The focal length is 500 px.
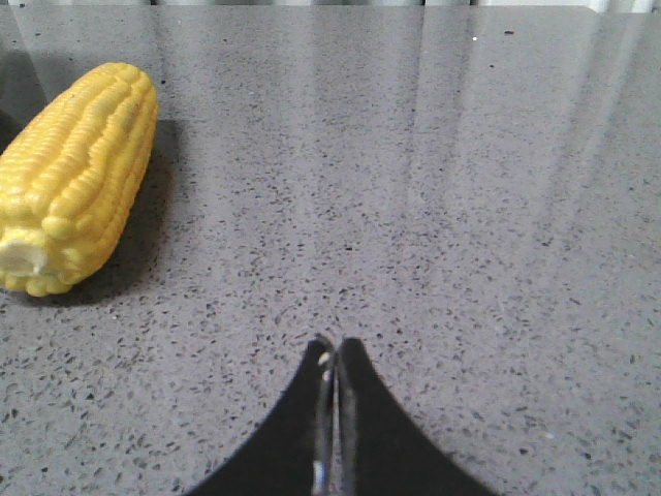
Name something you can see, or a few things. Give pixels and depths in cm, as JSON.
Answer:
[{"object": "yellow corn cob", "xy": [72, 175], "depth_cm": 17.6}]

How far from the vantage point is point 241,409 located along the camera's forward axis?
0.502 ft

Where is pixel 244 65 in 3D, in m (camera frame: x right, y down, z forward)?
(-0.071, -0.135, 0.400)

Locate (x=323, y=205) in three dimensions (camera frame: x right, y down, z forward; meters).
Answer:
(-0.005, -0.016, 0.243)

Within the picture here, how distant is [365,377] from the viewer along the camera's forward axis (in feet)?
0.31

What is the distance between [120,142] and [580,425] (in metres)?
0.20

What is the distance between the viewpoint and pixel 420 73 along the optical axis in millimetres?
391

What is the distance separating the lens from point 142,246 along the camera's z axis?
215 millimetres

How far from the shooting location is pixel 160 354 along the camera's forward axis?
16.9cm

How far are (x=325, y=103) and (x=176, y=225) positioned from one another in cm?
15.7

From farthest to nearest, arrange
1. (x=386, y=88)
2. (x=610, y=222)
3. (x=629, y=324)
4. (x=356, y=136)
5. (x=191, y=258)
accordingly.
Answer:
1. (x=386, y=88)
2. (x=356, y=136)
3. (x=610, y=222)
4. (x=191, y=258)
5. (x=629, y=324)

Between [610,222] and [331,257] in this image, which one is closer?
[331,257]

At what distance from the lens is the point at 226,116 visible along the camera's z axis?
324mm

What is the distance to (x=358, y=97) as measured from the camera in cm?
35.1

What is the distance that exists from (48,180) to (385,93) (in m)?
0.25

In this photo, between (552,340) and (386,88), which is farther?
(386,88)

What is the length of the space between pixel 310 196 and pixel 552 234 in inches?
4.44

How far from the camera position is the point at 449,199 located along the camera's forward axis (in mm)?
249
